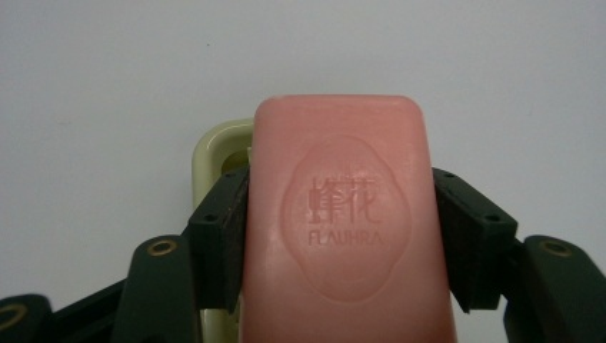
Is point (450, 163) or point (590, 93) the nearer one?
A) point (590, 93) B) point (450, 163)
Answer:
B) point (450, 163)
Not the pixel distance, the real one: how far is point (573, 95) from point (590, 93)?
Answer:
1.1 centimeters
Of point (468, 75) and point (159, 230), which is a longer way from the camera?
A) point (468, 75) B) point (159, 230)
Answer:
A) point (468, 75)
